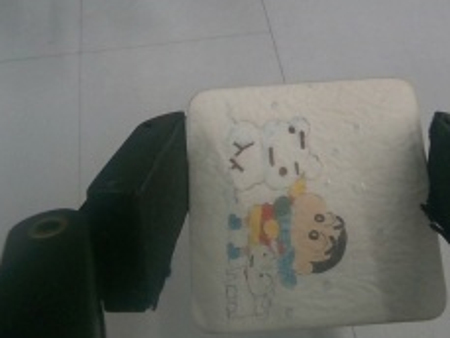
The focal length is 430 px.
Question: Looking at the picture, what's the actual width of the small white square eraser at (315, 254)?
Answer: I'd say 1.9 inches.

